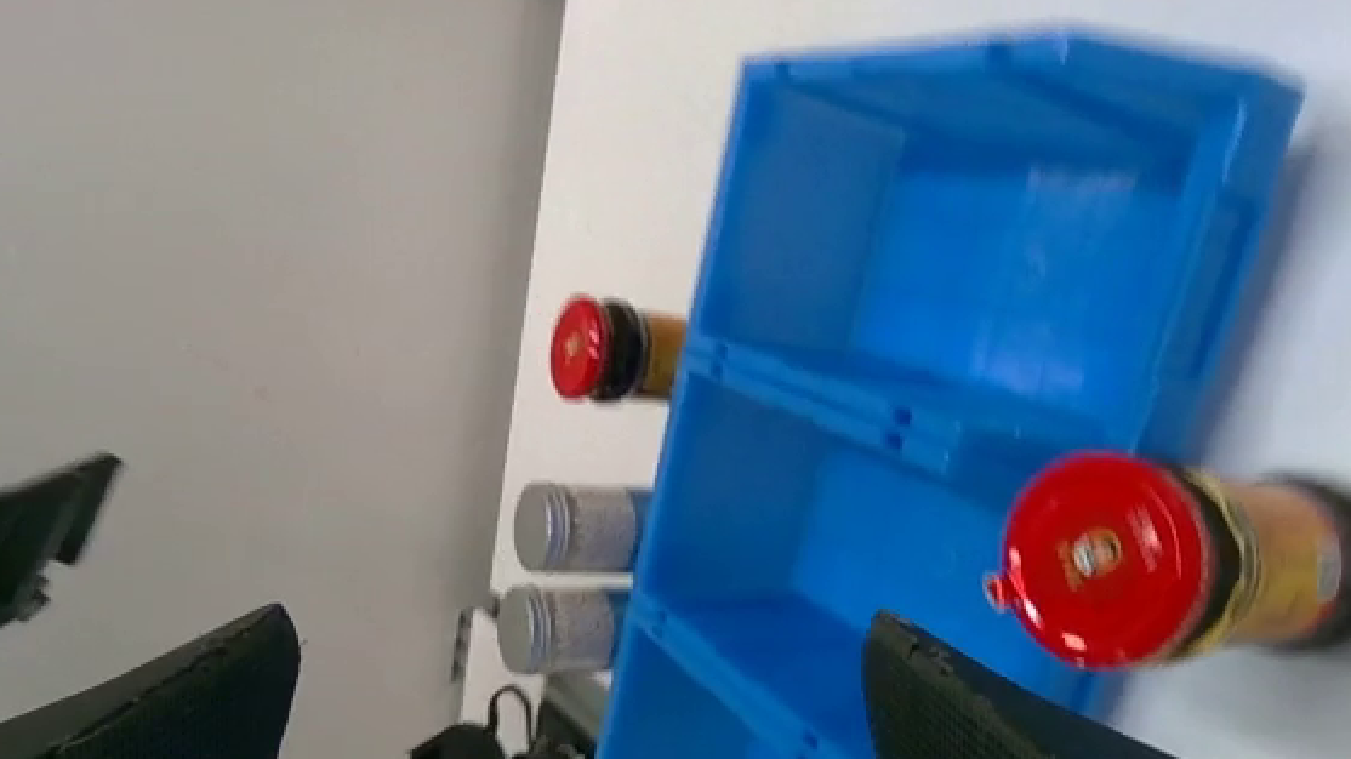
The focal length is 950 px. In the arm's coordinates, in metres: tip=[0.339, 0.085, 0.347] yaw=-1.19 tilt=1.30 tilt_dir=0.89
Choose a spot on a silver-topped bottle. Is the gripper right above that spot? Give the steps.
Silver-topped bottle: at (566, 527)
Where the gripper would land: right of the image
Gap right in the image ≈ -0.394 m
Gap up in the image ≈ 0.060 m
Image right, in the arm's axes = (cos(yaw), sin(yaw)) = (cos(-1.19), sin(-1.19)) = (0.372, -0.928)
Image up, in the arm's axes = (-sin(yaw), cos(yaw)) = (0.928, 0.372)
Move = gap right × image right + gap up × image up = -0.394 × (0.372, -0.928) + 0.060 × (0.928, 0.372) = (-0.091, 0.388) m
Target = tip + move = (0.339, 0.085) + (-0.091, 0.388) = (0.248, 0.473) m
Distance to move = √((-0.091)² + 0.388²) = 0.399 m
Lined up (within 0.02 m)? 0.399 ≥ 0.02, so no
